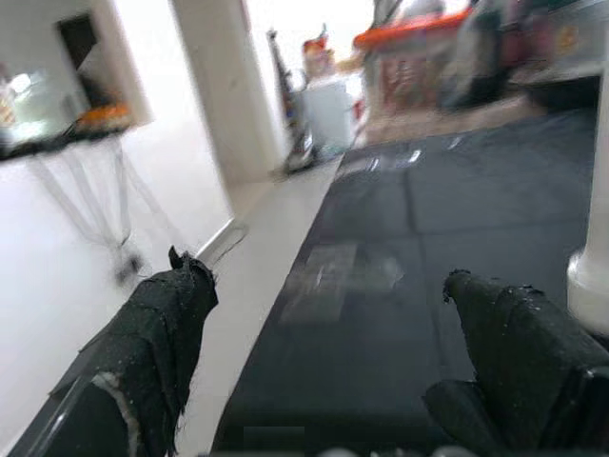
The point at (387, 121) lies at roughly 48 inches from the camera.
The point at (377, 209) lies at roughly 21 inches from the camera.
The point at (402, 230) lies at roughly 18 inches from the camera.
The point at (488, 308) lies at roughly 3 inches from the camera.
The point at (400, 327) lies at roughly 12 inches from the camera.
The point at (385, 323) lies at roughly 12 inches from the camera.
